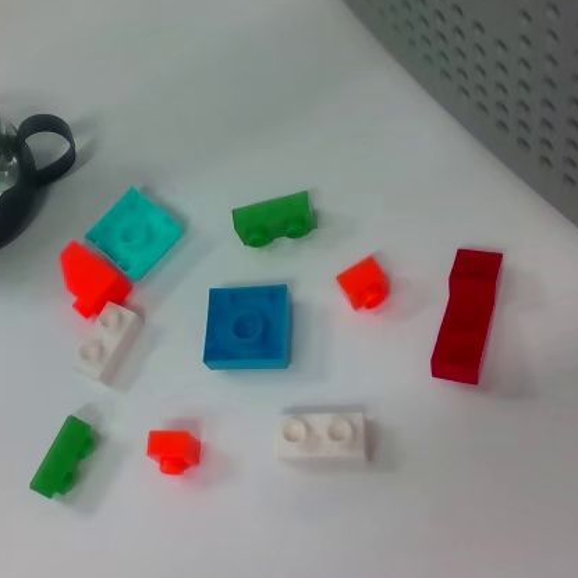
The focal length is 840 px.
The real width of the blue block located at <245, 325> is roughly 0.034 m.
The blue block located at <245, 325> sits 0.329 m from the camera.
